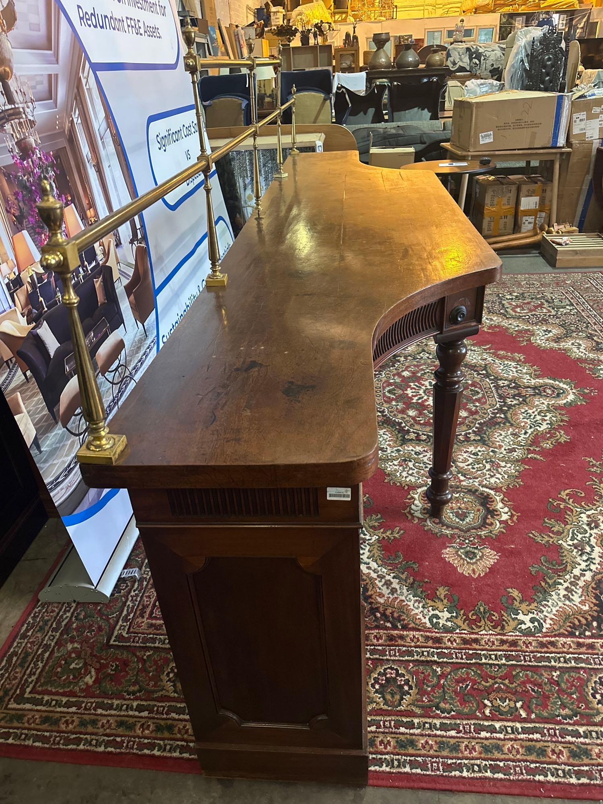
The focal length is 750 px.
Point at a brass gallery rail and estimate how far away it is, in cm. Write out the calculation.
Position in the image: (86, 238)
Endpoints: (79, 460), (279, 48)
Size in the image = sqrt((279 - 79)^2 + (460 - 48)^2) = 458 px
Physical size ≈ 112.2 cm
Distance = focal length * physical size / size in the image = 750 * 112.2 / 458 = 183.7 cm
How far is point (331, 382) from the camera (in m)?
2.073
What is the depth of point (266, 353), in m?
2.246
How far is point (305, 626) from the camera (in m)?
2.234
